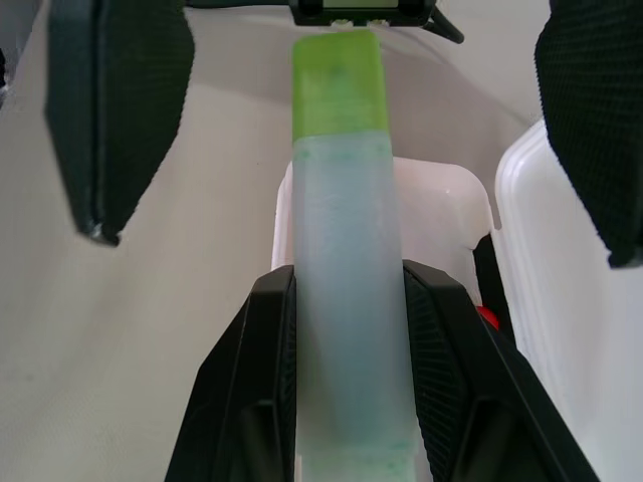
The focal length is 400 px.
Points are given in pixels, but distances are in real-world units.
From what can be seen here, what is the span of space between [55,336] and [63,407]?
2.3cm

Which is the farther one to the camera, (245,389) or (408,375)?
(408,375)

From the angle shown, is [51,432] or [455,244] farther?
[455,244]

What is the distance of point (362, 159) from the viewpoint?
9.4 cm

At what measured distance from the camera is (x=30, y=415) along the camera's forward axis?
12.2 centimetres

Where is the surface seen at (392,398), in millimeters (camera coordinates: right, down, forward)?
(15, 31, 79)

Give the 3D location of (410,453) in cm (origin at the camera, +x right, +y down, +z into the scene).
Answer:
(1.8, 4.1, 7.7)

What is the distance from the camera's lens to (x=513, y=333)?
0.153 m

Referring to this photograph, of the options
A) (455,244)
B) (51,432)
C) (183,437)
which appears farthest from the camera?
(455,244)

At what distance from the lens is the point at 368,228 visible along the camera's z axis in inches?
3.51

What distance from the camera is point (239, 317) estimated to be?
6.8 centimetres

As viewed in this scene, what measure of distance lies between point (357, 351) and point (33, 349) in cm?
11.3

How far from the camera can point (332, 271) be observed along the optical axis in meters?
0.086

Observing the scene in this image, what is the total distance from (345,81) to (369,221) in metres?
0.037

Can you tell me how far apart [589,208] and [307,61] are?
0.073 meters

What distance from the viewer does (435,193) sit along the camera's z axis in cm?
18.6

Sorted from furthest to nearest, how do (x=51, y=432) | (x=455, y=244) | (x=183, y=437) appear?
(x=455, y=244) → (x=51, y=432) → (x=183, y=437)

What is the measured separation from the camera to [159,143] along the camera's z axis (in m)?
0.066

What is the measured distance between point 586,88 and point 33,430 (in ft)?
0.537

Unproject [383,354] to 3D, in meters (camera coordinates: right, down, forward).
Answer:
(0.014, 0.023, 0.081)

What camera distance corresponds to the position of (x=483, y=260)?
177 millimetres

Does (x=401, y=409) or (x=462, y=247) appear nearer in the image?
(x=401, y=409)

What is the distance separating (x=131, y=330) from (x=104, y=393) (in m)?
0.021
